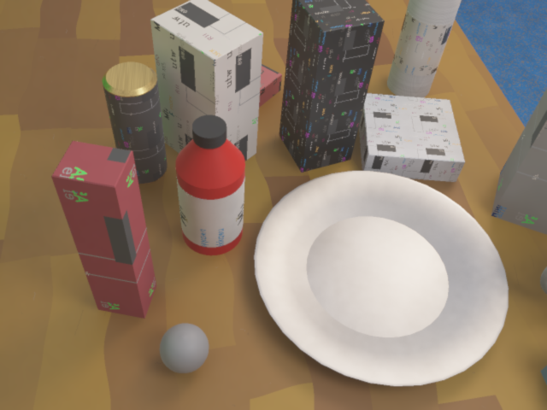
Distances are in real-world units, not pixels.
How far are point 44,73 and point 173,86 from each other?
0.858ft

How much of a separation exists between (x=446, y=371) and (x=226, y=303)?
0.694ft

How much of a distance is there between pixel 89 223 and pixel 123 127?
171 millimetres

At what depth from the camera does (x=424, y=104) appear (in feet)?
2.324

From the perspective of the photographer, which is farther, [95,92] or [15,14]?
[15,14]

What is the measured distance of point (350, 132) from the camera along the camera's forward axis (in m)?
0.647

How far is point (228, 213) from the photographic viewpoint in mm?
538

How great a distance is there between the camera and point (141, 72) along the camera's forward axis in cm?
55.6

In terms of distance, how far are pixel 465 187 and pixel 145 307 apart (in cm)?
39.5

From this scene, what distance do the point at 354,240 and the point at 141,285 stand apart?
0.760ft

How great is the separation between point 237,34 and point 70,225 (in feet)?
0.810

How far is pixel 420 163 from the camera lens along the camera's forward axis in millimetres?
652

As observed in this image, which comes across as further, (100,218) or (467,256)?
(467,256)

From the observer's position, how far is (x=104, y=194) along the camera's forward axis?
39.6 cm

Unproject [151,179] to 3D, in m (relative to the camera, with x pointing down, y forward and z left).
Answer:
(-0.028, 0.633, 0.137)

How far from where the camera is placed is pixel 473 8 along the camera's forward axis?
2.239 meters

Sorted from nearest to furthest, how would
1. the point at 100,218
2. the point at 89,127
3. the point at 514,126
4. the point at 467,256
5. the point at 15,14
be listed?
1. the point at 100,218
2. the point at 467,256
3. the point at 89,127
4. the point at 514,126
5. the point at 15,14

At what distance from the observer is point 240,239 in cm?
59.9

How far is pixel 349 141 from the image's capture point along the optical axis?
0.658 m

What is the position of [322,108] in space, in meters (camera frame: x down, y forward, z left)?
(-0.103, 0.597, -0.052)

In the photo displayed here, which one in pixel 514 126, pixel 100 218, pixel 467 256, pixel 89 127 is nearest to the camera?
pixel 100 218

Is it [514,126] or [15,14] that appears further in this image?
[15,14]

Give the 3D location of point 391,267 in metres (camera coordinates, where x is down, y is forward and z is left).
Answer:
(0.065, 0.584, -0.122)
